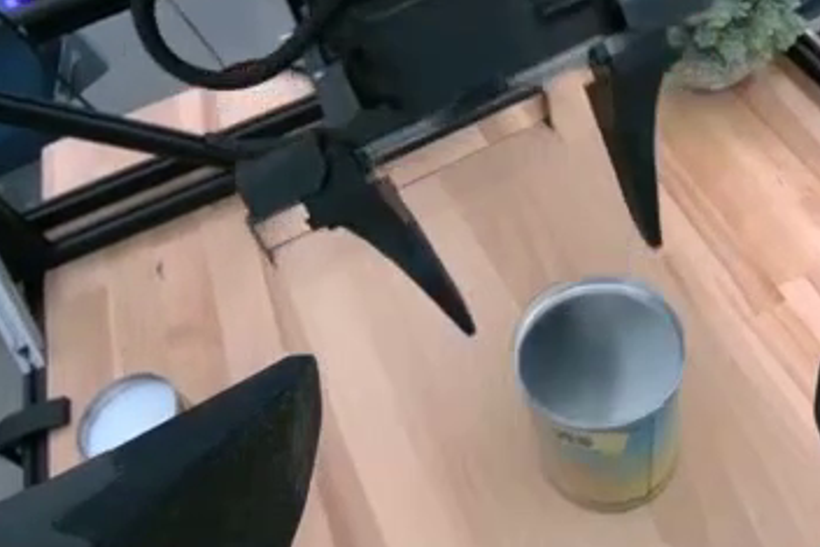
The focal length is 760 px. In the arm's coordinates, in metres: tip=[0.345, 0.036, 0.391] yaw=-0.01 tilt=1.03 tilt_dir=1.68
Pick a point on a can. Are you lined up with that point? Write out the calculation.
Can: pixel (616, 403)
Where the gripper would land, going straight down: below the picture
Offset right in the picture ≈ -0.001 m
Offset up in the picture ≈ 0.077 m
Picture right, in the arm's axes = (cos(yaw), sin(yaw)) = (cos(-0.01), sin(-0.01)) = (1.000, -0.010)
Picture up, in the arm's axes = (-sin(yaw), cos(yaw)) = (0.010, 1.000)
Move = offset right × picture right + offset up × picture up = -0.001 × (1.000, -0.010) + 0.077 × (0.010, 1.000) = (0.000, 0.077) m
New position = tip + move = (0.345, 0.036) + (0.000, 0.077) = (0.345, 0.113) m
Distance to move = √(0.000² + 0.077²) = 0.077 m
Lined up (within 0.02 m)? 0.077 ≥ 0.02, so no
